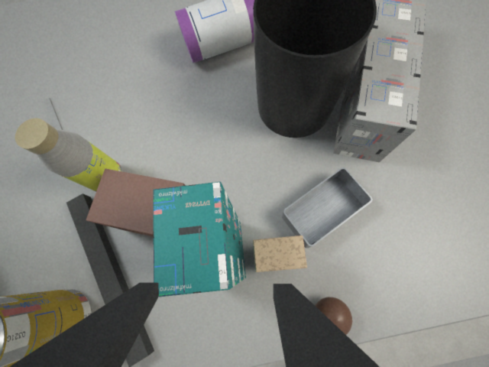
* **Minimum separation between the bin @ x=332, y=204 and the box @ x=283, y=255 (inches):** 0.5
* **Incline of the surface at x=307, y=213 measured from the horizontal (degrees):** 0
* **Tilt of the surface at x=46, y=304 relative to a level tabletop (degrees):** 90
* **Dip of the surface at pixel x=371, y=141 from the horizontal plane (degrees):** 90
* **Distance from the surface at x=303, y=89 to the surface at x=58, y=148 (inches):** 9.5
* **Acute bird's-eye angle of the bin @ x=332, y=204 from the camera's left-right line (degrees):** 35
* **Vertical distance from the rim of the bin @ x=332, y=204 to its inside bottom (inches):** 1.2
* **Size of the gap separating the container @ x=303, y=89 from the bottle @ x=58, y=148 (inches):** 7.7
